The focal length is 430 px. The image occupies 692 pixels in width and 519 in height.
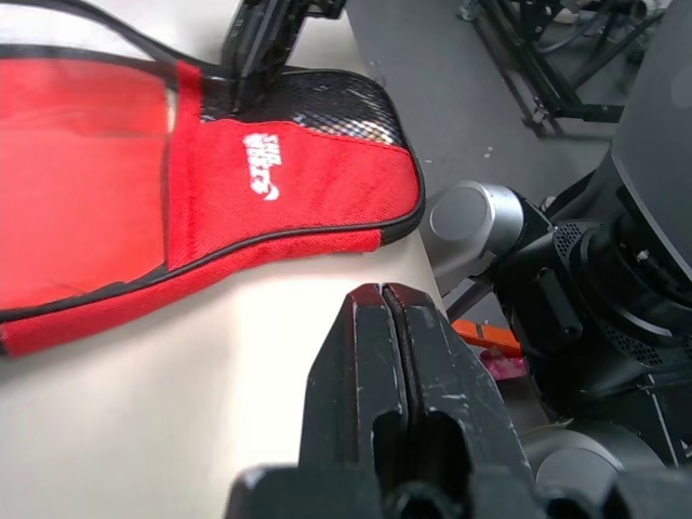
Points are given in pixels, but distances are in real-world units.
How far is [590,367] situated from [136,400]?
0.959 ft

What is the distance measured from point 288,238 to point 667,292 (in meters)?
0.230

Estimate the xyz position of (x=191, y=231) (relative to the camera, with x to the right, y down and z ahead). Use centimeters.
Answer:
(-7.1, -1.3, 19.5)

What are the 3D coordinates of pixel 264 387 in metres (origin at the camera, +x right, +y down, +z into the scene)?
(-0.037, 0.058, 0.191)

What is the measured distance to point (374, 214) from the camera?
0.774 ft

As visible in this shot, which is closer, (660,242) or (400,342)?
(400,342)

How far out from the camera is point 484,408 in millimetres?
61

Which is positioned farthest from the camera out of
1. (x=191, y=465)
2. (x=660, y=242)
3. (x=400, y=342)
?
(x=660, y=242)

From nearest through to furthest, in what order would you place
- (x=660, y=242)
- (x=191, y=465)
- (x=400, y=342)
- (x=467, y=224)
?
(x=400, y=342)
(x=191, y=465)
(x=660, y=242)
(x=467, y=224)

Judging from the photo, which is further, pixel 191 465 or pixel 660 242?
pixel 660 242

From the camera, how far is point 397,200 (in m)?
0.263

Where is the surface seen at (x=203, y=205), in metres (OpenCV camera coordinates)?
(-0.067, -0.026, 0.201)

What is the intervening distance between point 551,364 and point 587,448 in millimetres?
69

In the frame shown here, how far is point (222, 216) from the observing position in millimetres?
200

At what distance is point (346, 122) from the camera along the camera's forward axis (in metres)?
0.259

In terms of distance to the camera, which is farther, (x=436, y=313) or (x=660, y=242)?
(x=660, y=242)

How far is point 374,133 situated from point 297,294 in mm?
127

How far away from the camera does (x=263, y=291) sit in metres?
0.201

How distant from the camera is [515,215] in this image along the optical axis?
0.362 metres

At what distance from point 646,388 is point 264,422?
26.3cm

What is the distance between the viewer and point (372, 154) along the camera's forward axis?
26.0cm

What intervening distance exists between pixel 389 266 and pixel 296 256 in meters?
0.052

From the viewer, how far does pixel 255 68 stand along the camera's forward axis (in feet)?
0.762
